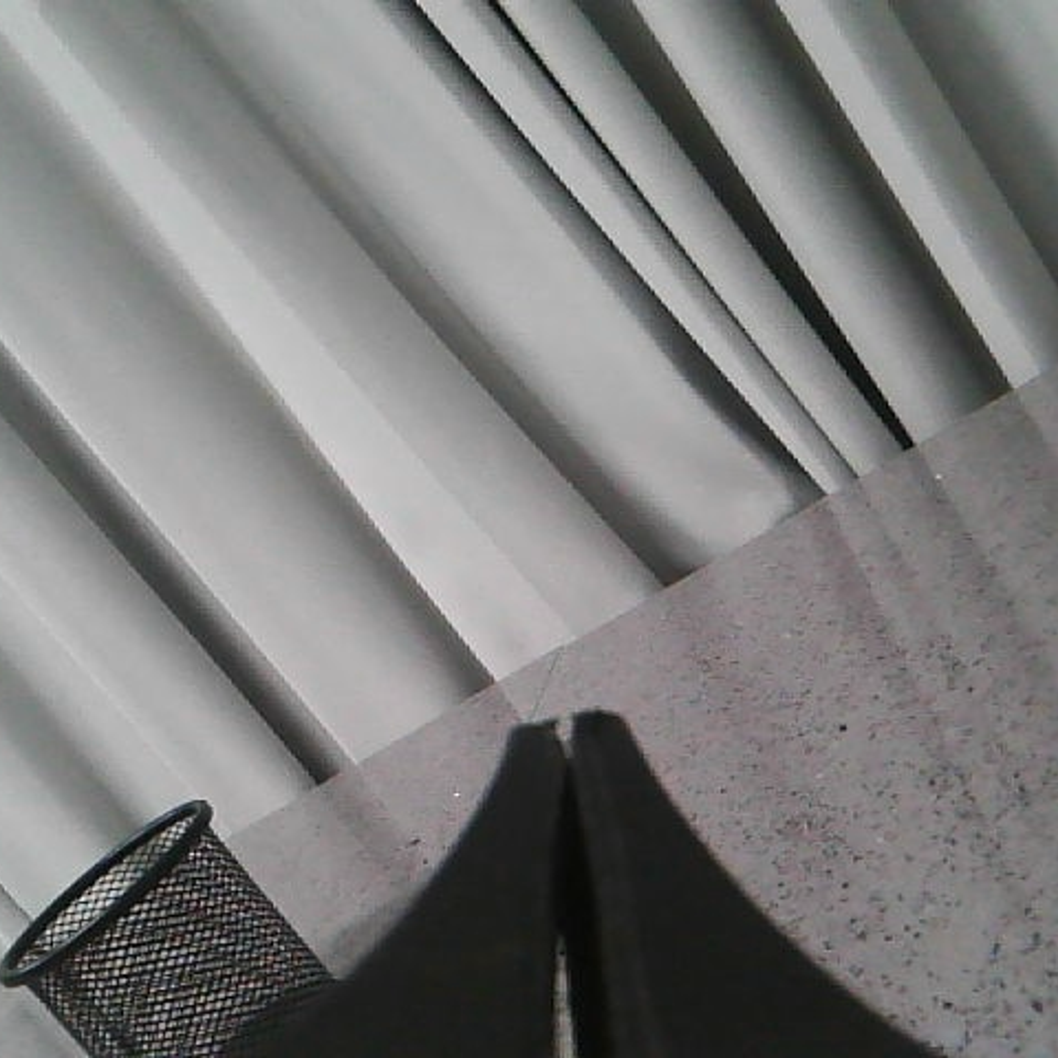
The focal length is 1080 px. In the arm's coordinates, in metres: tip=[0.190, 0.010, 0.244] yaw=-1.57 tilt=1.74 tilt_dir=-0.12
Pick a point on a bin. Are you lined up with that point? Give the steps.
Bin: at (159, 951)
Spot straight below the gripper: below the image
Gap right in the image: about -0.219 m
Gap up in the image: about 0.250 m
Image right, in the arm's axes = (cos(yaw), sin(yaw)) = (cos(-1.57), sin(-1.57)) = (0.001, -1.000)
Image up, in the arm's axes = (-sin(yaw), cos(yaw)) = (1.000, 0.001)
Move = gap right * image right + gap up * image up = -0.219 * (0.001, -1.000) + 0.250 * (1.000, 0.001) = (0.250, 0.219) m
New position = tip + move = (0.190, 0.010) + (0.250, 0.219) = (0.440, 0.229) m
Distance to move = sqrt(0.250^2 + 0.219^2) = 0.332 m
Lined up (within 0.02 m)? 0.332 >= 0.02, so no
